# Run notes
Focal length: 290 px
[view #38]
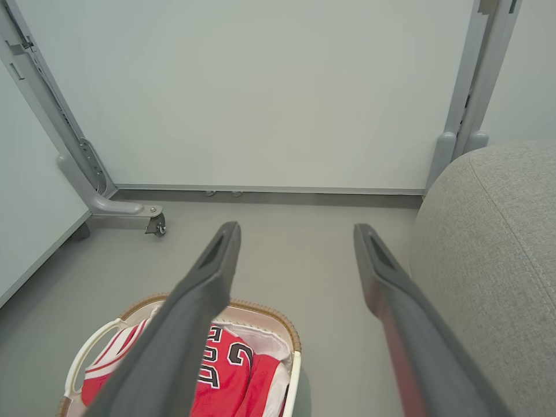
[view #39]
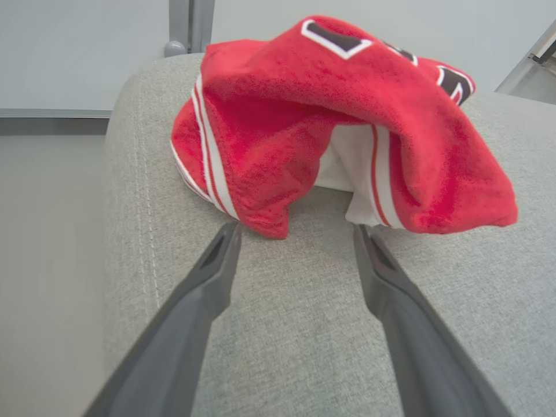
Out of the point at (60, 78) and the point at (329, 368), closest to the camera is the point at (329, 368).
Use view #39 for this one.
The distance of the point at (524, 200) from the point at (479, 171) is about 22.7 centimetres.
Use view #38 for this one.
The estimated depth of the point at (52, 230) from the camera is 70.4 centimetres.
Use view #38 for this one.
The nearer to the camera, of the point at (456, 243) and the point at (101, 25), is the point at (456, 243).
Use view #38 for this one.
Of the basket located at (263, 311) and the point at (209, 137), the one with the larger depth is the point at (209, 137).
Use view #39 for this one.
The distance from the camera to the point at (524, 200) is 27.3 centimetres.
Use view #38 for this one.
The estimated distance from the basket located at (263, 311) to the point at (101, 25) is 68.8 centimetres.
